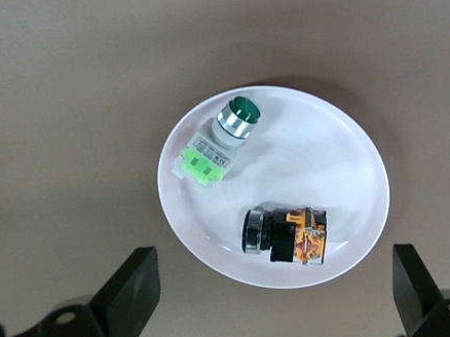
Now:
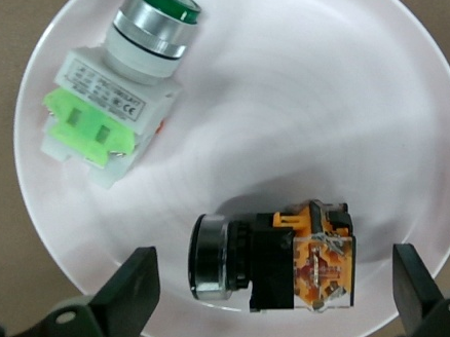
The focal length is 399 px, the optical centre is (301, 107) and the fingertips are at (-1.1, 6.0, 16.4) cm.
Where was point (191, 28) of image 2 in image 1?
[254, 124]
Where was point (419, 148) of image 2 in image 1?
[366, 186]
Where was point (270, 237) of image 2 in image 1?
[284, 226]
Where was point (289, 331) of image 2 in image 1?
[288, 273]
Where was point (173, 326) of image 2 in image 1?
[228, 265]
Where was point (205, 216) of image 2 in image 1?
[251, 210]
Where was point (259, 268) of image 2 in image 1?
[277, 241]
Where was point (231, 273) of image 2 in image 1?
[263, 241]
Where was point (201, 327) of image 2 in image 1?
[243, 267]
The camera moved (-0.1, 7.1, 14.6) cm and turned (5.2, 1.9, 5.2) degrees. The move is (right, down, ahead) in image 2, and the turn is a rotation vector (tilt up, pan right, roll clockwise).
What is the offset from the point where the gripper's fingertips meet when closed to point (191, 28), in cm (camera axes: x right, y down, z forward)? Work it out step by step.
Same point in image 1: (254, 124)
Lens distortion: small
Without the rotation = (254, 124) rotated by (-5.2, -1.9, -5.2) degrees = (243, 165)
Disparity in y = 165 - 28 = 137 px
Pixels from centre = 165 - 107 = 58 px
Depth = (focal length * move down - pixels from centre * move ahead) / disparity = (399 * 7.1 - 58 * 14.6) / 137 = (2832.9 - 846.8) / 137 = 1986.1 / 137 = 14.5 cm
Right of the camera = (x - centre x) * depth / focal length = (191 - 301) * 14.5 / 399 = -4.0 cm
Down from the camera = (y - centre y) * depth / focal length = (28 - 107) * 14.5 / 399 = -2.9 cm
Offset = (right, down, depth) - fingertips = (-4.0, -2.9, 14.5) - (-1.1, 6.0, 16.4) = (-2.9, -8.9, -1.9) cm
Between the fingers? no
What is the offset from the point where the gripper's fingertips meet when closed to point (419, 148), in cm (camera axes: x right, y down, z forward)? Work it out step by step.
Same point in image 1: (366, 186)
Lens distortion: small
Without the rotation = (366, 186) rotated by (-5.2, -1.9, -5.2) degrees = (362, 218)
Disparity in y = 218 - 148 = 70 px
Pixels from centre = 218 - 107 = 111 px
Depth = (focal length * move down - pixels from centre * move ahead) / disparity = (399 * 7.1 - 111 * 14.6) / 70 = (2832.9 - 1620.6) / 70 = 1212.3 / 70 = 17.3 cm
Right of the camera = (x - centre x) * depth / focal length = (419 - 301) * 17.3 / 399 = 5.1 cm
Down from the camera = (y - centre y) * depth / focal length = (148 - 107) * 17.3 / 399 = 1.8 cm
Offset = (right, down, depth) - fingertips = (5.1, 1.8, 17.3) - (-1.1, 6.0, 16.4) = (6.2, -4.2, 0.9) cm
Between the fingers? no
